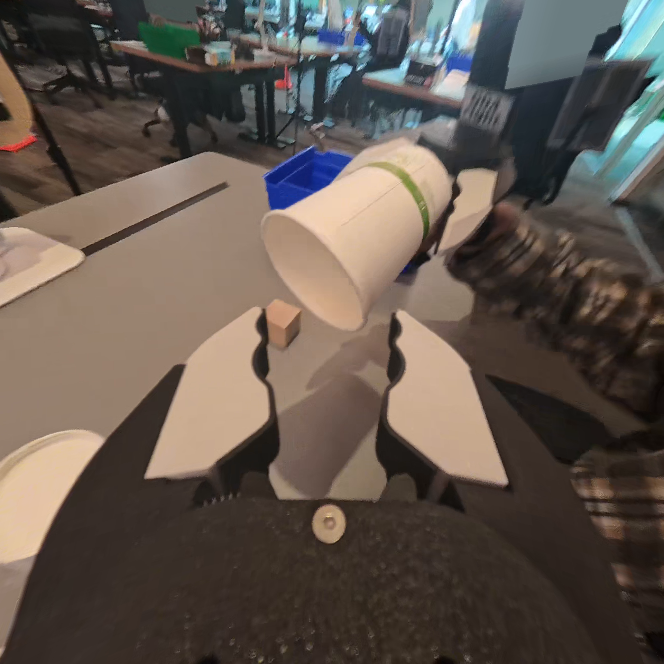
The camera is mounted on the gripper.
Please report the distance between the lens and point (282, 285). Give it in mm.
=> approx. 446 mm
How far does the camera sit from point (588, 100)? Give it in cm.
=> approx. 117.5 cm
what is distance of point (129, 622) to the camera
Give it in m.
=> approx. 0.038 m
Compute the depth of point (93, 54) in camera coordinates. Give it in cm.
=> approx. 298.3 cm
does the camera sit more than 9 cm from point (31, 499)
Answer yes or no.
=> yes
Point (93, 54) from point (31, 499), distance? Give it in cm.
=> approx. 480.7 cm
